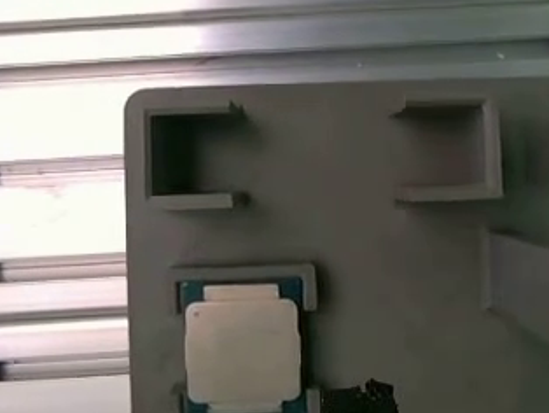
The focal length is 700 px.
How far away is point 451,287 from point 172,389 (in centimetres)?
11.7

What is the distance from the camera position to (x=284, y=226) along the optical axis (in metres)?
0.280

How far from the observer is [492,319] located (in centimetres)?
27.8

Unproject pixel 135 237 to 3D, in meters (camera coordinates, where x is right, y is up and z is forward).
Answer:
(-0.055, -0.012, 0.284)

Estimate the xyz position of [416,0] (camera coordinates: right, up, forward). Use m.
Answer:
(0.059, 0.085, 0.280)

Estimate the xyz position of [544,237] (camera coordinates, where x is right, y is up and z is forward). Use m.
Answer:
(0.109, -0.012, 0.276)

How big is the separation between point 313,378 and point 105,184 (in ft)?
0.377

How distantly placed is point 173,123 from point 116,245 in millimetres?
59

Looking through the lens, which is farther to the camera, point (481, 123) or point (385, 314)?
point (385, 314)

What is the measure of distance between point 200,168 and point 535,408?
0.544 ft

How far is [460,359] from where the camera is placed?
0.280 meters

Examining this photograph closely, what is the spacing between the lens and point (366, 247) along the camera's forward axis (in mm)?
279

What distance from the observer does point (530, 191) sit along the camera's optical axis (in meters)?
0.275

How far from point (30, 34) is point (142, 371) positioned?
0.145 m

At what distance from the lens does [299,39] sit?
0.283 m

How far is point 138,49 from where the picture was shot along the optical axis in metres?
0.286

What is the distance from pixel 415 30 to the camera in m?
0.280

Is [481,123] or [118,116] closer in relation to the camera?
[481,123]

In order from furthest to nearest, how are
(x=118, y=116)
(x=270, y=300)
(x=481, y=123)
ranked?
(x=118, y=116)
(x=270, y=300)
(x=481, y=123)

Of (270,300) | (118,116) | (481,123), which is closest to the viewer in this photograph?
(481,123)

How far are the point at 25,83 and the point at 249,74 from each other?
9.3 centimetres

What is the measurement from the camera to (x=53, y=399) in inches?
11.60

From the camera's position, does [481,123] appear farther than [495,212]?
No
